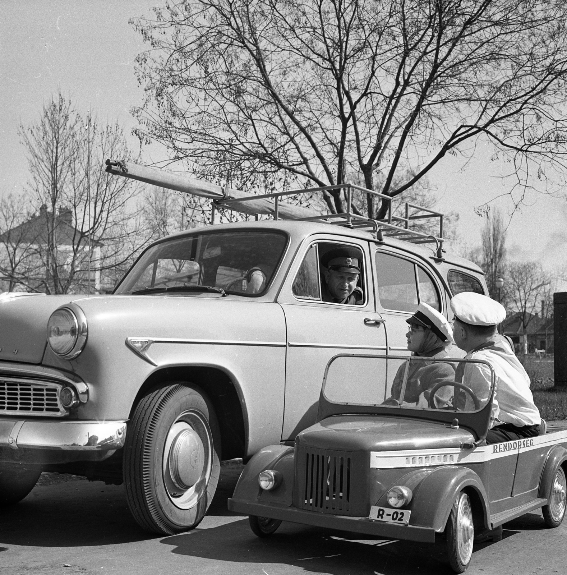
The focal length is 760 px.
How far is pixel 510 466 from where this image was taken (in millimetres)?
4297

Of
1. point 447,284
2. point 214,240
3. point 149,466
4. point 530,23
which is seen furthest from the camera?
point 530,23

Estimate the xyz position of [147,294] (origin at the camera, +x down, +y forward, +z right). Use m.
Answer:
(0.05, 5.60, -1.00)

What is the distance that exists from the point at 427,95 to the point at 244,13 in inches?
132

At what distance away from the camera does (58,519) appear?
503cm

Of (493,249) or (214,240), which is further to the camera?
(493,249)

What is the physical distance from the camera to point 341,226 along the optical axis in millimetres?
6090

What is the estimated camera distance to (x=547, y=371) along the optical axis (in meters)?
27.8

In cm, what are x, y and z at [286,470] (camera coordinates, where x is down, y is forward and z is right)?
(98, 408, 1)

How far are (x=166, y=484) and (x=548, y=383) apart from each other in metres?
16.1

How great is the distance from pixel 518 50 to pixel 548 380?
10766mm

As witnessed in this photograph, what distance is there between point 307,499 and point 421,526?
0.64 metres

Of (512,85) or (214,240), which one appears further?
(512,85)

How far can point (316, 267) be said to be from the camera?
5.68 m

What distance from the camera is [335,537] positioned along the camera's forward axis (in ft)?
14.8

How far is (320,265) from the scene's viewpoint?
5.74 m

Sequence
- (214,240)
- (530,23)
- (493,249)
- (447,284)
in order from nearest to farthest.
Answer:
1. (214,240)
2. (447,284)
3. (530,23)
4. (493,249)

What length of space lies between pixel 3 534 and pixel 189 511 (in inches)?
44.7

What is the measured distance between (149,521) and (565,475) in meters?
2.73

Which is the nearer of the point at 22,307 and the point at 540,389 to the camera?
the point at 22,307

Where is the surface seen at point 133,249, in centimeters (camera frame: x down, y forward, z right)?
(-116, 2312, -455)

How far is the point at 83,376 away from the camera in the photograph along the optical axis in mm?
4109

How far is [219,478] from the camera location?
6543 mm
